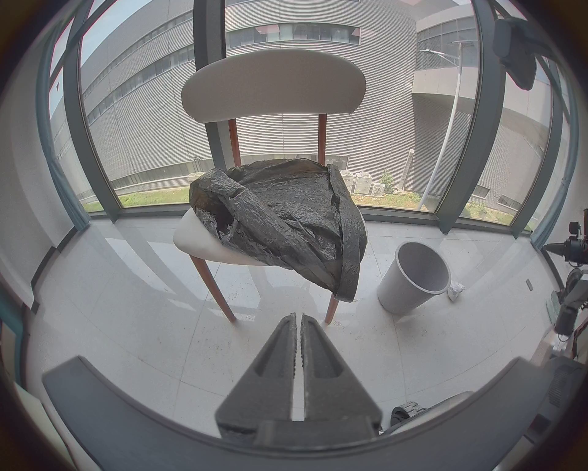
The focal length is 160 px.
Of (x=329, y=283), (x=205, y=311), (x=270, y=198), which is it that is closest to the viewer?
(x=329, y=283)

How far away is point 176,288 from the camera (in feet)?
2.030

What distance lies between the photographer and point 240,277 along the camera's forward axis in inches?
26.59

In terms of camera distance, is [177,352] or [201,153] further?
[201,153]

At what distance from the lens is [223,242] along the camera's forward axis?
24.4cm

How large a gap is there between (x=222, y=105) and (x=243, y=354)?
75.2 centimetres

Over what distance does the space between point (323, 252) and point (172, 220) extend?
117.9 cm

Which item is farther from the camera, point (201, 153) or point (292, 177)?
point (201, 153)

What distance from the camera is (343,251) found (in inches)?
9.33

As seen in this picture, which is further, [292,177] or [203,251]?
[292,177]

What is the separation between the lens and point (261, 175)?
1.235ft

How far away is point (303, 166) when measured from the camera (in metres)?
0.407

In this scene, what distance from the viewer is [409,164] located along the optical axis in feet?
2.466

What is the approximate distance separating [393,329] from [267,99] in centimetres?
84.6

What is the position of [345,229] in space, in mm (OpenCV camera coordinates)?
(86, -10, 258)

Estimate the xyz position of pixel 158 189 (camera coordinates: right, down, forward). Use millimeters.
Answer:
(-982, -335, 916)

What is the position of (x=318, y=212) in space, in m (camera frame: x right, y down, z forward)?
(0.045, -0.042, 0.289)

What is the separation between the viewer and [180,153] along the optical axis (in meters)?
0.755

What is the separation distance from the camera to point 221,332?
50.5 centimetres

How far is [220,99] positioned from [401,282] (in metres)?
0.731

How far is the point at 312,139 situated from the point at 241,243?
720 millimetres

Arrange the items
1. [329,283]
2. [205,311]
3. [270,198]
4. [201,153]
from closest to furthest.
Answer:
1. [329,283]
2. [270,198]
3. [205,311]
4. [201,153]

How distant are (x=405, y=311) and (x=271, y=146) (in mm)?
969
